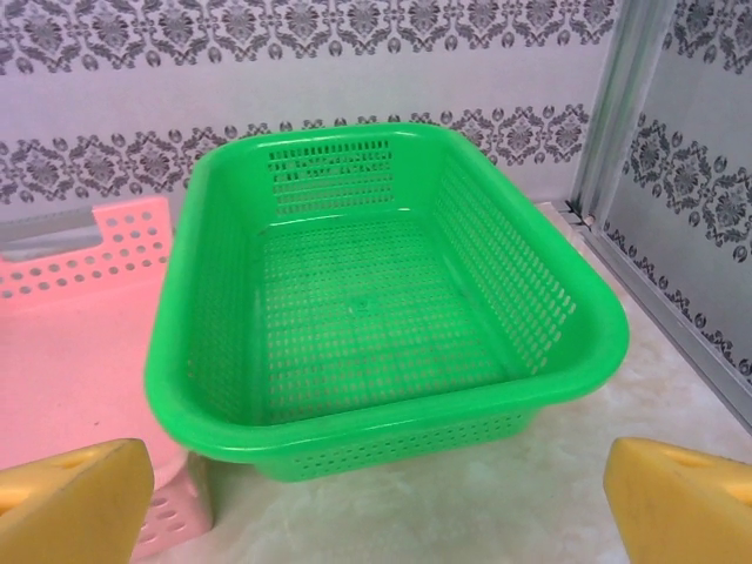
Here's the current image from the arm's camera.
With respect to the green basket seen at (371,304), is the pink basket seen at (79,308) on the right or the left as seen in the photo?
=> Left
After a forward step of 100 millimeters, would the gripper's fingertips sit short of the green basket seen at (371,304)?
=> Yep
